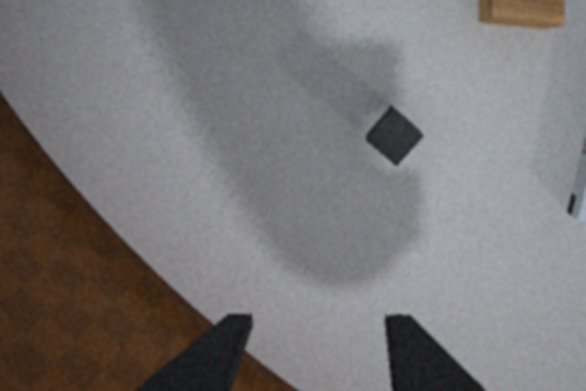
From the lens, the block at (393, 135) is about 10.5 in away.
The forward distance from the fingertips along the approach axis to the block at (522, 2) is 6.1 in.
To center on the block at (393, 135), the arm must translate right.
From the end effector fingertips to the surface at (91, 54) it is 12.0 in.
